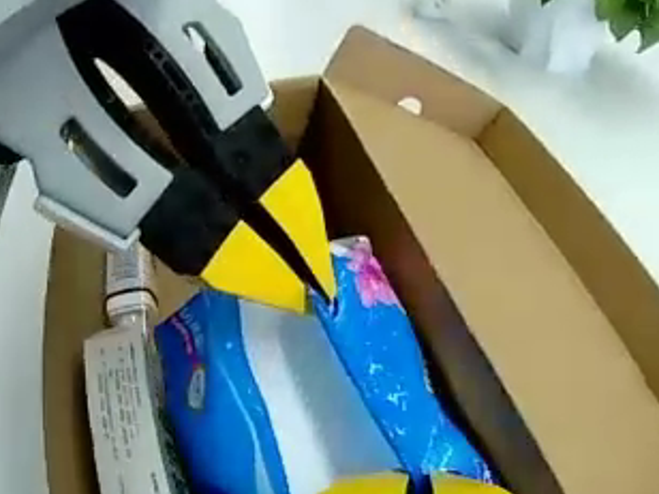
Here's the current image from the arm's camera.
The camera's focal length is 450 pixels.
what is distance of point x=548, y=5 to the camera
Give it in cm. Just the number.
46.5
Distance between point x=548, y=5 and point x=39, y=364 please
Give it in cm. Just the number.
63.0
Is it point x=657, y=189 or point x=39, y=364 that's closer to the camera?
point x=39, y=364
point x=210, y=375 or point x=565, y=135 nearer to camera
point x=210, y=375
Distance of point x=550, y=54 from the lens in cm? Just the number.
51.8
